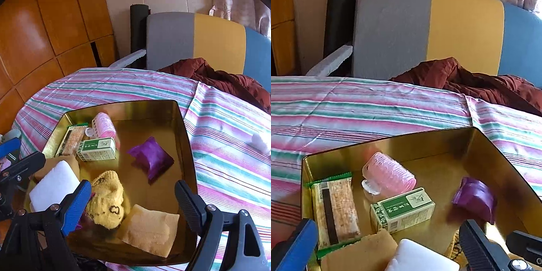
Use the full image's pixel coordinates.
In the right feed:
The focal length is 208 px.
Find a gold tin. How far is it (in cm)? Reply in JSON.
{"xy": [389, 143], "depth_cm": 29.8}
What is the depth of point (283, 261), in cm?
7.5
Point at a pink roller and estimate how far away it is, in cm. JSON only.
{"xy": [389, 172], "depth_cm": 27.1}
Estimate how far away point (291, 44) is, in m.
1.090
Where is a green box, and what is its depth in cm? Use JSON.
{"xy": [402, 210], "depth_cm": 23.1}
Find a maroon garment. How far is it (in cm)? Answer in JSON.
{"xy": [473, 86], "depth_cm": 62.0}
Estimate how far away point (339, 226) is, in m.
0.224
